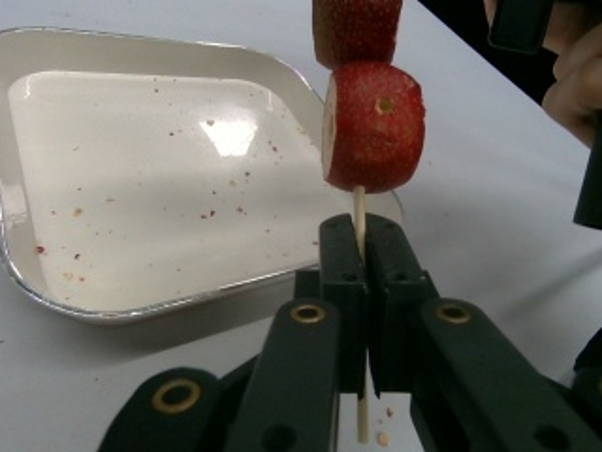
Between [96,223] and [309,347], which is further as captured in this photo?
[96,223]

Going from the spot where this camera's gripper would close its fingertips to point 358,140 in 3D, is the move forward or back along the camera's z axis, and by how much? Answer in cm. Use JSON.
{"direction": "back", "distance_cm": 2.5}

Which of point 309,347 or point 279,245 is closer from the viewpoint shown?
point 309,347

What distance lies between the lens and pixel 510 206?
0.263 m

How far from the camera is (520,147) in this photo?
0.334 m

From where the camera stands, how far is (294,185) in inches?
7.73

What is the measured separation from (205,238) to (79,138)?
6.9 centimetres

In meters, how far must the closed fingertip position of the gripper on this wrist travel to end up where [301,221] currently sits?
0.071

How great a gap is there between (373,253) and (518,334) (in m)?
0.139

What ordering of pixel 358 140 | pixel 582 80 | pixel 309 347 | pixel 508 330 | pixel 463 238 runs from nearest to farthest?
pixel 309 347, pixel 358 140, pixel 582 80, pixel 508 330, pixel 463 238

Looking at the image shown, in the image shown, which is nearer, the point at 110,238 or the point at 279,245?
the point at 110,238

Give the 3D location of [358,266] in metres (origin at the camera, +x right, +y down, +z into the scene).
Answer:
(0.012, 0.008, 0.082)

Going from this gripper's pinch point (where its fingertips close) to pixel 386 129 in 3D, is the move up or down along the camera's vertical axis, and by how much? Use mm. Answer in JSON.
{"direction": "up", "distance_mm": 28}

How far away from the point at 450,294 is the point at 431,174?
0.093 metres

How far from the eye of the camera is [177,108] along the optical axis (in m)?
0.204

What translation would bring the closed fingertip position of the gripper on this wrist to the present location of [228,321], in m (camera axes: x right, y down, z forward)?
(-0.038, 0.025, 0.029)

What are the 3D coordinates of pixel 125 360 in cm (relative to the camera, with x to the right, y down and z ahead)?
(-5.2, 4.0, 12.2)

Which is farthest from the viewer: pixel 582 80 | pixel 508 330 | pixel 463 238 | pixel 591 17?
pixel 463 238

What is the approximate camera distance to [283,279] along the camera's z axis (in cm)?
14.6

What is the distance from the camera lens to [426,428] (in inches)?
2.68

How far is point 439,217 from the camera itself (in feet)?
0.744

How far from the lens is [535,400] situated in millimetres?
49

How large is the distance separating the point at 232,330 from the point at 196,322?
12mm

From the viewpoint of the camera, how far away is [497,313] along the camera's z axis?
0.625ft

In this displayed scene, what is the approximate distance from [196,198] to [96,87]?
3.15 inches

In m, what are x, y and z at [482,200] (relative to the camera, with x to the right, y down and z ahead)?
(0.115, -0.016, 0.255)

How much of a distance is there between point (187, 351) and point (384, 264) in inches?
3.13
